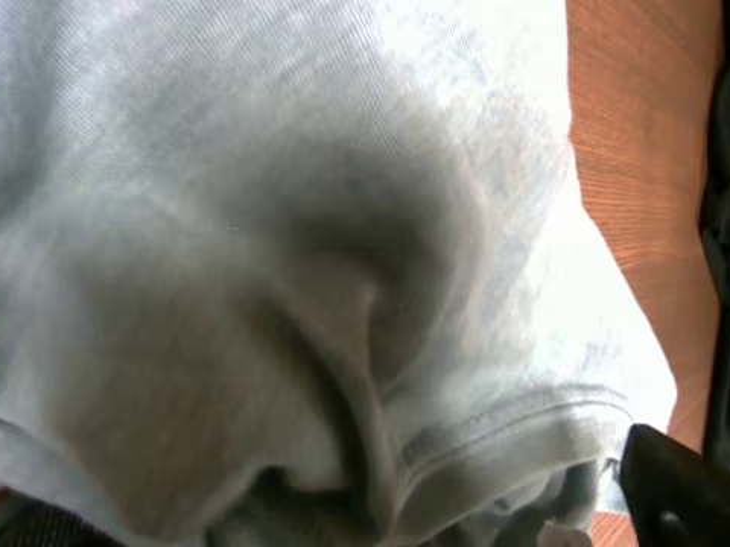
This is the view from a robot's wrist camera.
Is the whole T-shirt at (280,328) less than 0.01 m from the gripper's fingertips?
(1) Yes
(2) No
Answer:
2
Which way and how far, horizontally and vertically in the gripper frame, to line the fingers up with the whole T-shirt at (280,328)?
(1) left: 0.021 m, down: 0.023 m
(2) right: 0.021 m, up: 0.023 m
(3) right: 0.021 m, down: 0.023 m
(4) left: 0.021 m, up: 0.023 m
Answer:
4
